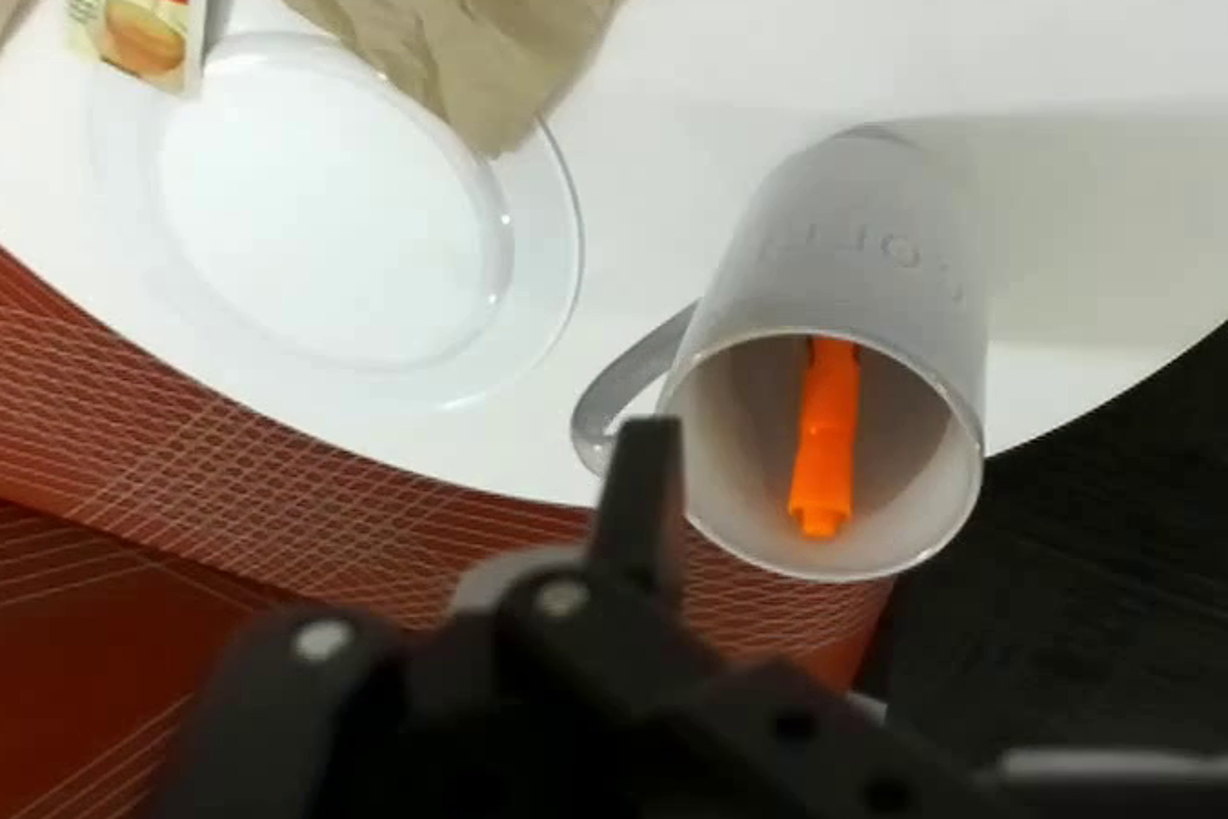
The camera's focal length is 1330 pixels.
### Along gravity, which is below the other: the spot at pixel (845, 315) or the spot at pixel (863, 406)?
It's the spot at pixel (863, 406).

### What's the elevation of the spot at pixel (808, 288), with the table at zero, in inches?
It's 4.2 inches up.

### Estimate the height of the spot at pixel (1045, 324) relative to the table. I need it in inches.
It's 0.0 inches up.

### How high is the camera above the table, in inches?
The camera is at 15.7 inches.

